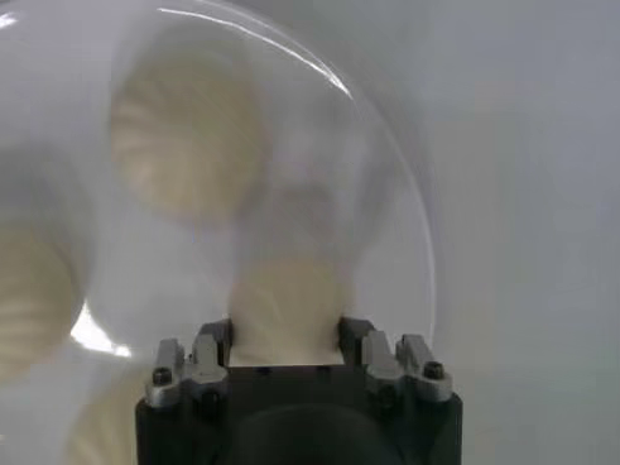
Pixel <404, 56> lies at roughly 26.4 cm from the camera.
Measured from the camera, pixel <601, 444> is 30.0 cm away.
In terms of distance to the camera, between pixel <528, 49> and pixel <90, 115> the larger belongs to pixel <528, 49>.
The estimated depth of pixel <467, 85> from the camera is 27.4 cm.
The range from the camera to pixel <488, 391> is 27.9 cm.
